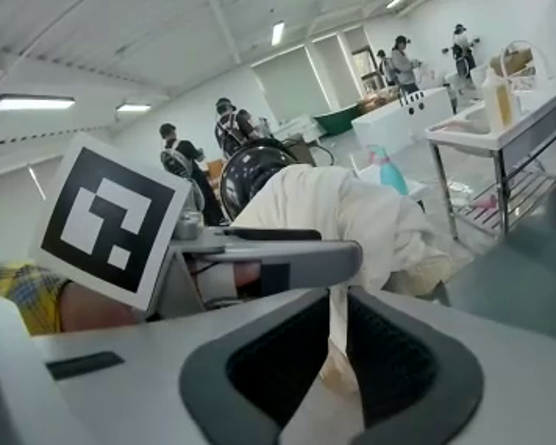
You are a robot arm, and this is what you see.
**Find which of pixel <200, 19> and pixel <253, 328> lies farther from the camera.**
Pixel <200, 19>

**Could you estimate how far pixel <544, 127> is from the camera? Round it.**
2 ft

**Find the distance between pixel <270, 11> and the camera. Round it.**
10 ft

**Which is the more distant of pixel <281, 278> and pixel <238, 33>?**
Pixel <238, 33>

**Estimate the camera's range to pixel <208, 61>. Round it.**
14 ft

